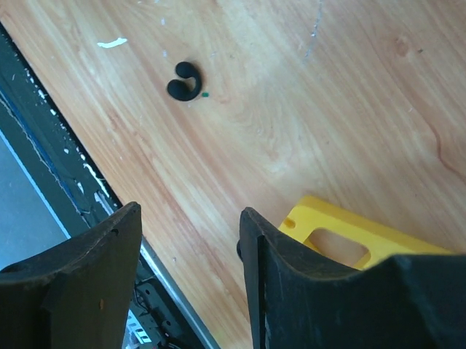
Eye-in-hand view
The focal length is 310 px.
The black earbud at pixel 178,89 closer than 8 centimetres to the fingertips? (yes/no)
No.
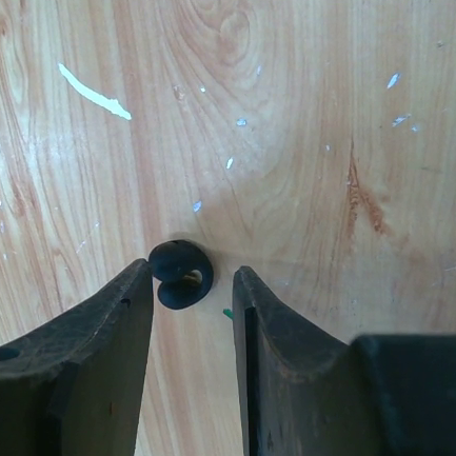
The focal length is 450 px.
The small black knobby earbud at pixel 178,259 closer than 4 centimetres to the fingertips? (yes/no)
Yes.
